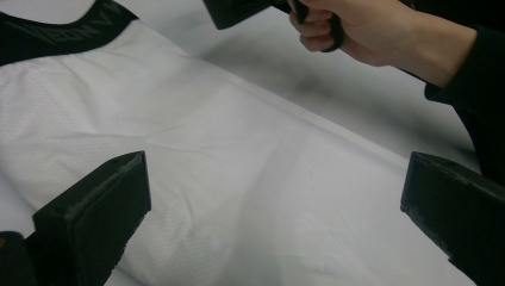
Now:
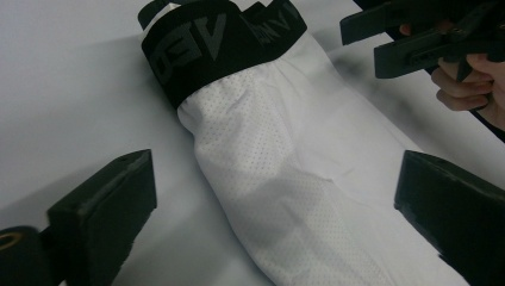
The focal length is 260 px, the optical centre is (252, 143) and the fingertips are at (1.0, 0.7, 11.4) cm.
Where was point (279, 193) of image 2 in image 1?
[52, 154]
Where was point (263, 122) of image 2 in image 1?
[40, 102]
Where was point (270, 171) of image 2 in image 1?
[45, 138]
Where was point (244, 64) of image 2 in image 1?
[5, 61]
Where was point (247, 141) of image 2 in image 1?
[10, 119]
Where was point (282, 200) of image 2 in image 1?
[57, 159]
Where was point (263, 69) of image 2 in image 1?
[46, 61]
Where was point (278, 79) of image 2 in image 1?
[78, 67]
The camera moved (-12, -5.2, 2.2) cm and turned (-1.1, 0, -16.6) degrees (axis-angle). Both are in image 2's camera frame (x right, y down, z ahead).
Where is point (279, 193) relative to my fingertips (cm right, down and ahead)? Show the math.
Match in image 1: (52, 154)
Lens distortion: small
Without the rotation = (52, 154) rotated by (1.1, 0, 16.6) degrees = (58, 91)
Parallax in x = 58 − 279 = -221 px
Pixels from centre = 58 − 252 = -194 px
Depth = (focal length × move right − pixels from centre × move ahead) / parallax = (260 × (-12) − (-194) × 2.2) / (-221) = (-3120 − (-426.8)) / (-221) = -2693.2 / (-221) = 12.2 cm
Right of the camera = (x − centre x) × depth / focal length = (279 − 252) × 12.2 / 260 = 1.3 cm
Down from the camera = (y − centre y) × depth / focal length = (193 − 143) × 12.2 / 260 = 2.3 cm
Offset = (right, down, depth) − fingertips = (1.3, 2.3, 12.2) − (1.0, 0.7, 11.4) = (0.3, 1.6, 0.8) cm
Is that point where the fingertips would close? no
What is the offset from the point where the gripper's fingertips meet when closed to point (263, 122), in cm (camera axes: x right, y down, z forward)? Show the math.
Match in image 1: (40, 102)
Lens distortion: small
Without the rotation = (40, 102) rotated by (1.1, 0, 16.6) degrees = (60, 38)
Parallax in x = 60 − 263 = -203 px
Pixels from centre = 60 − 252 = -192 px
Depth = (focal length × move right − pixels from centre × move ahead) / parallax = (260 × (-12) − (-192) × 2.2) / (-203) = (-3120 − (-422.4)) / (-203) = -2697.6 / (-203) = 13.3 cm
Right of the camera = (x − centre x) × depth / focal length = (263 − 252) × 13.3 / 260 = 0.6 cm
Down from the camera = (y − centre y) × depth / focal length = (122 − 143) × 13.3 / 260 = -1.1 cm
Offset = (right, down, depth) − fingertips = (0.6, -1.1, 13.3) − (1.0, 0.7, 11.4) = (-0.4, -1.8, 1.9) cm
Is that point where the fingertips would close? no
